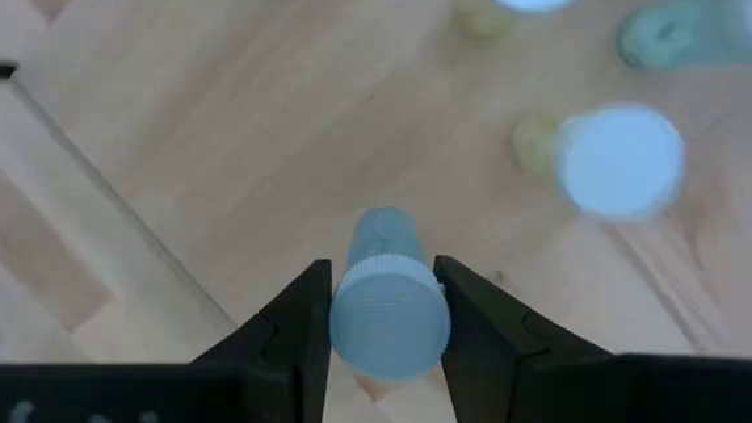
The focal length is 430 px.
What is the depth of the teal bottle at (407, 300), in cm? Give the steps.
Physical size ≈ 2.2 cm
Edges: (341, 280), (449, 313)
Apparent size = √((449 − 341)² + (313 − 280)²) = 113 px
Distance = focal length × physical size / apparent size = 430 × 2.2 / 113 = 8.4 cm
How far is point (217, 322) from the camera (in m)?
0.25
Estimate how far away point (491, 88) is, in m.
0.15
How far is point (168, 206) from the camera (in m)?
0.19
